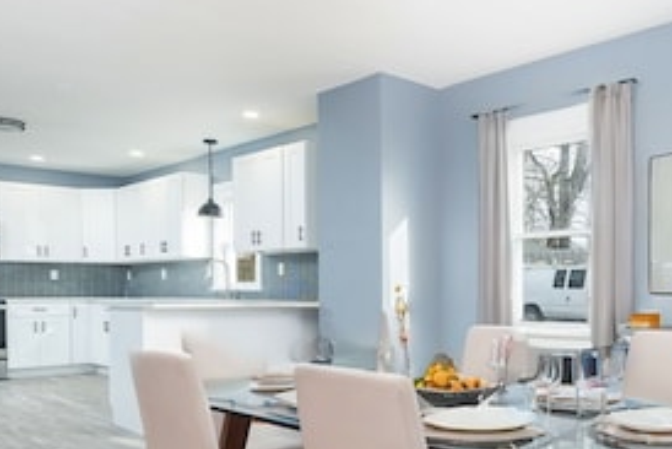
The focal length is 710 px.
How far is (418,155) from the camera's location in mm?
5311

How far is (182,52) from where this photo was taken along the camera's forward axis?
5.02 m

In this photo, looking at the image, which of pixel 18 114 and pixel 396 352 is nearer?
pixel 396 352

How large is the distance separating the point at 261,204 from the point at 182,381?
469cm

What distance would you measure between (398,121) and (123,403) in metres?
2.99

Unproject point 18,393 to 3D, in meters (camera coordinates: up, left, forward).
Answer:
(-1.73, 3.06, 7.82)

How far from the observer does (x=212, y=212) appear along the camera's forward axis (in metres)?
7.30

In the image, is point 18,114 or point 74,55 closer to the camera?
point 74,55

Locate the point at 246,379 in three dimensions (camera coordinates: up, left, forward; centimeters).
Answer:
(-63, 34, 298)

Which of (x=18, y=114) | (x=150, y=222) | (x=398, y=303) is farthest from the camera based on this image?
(x=150, y=222)

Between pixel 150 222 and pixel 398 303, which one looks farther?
pixel 150 222

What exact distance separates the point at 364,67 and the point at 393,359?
327 centimetres

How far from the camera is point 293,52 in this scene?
16.0 feet

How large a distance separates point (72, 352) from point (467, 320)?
5.97m

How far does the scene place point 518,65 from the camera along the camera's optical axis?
4.90 meters

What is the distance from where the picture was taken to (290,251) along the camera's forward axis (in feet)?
21.2

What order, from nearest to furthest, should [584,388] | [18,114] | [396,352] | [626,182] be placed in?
1. [584,388]
2. [396,352]
3. [626,182]
4. [18,114]

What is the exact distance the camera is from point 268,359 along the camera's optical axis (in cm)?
562

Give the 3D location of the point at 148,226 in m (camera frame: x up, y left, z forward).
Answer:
(-0.07, 2.05, 8.87)

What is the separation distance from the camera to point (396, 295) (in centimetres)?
505

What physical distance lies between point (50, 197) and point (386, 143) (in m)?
5.74

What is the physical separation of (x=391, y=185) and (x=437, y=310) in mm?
1005

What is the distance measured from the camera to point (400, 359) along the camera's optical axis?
2.20 meters
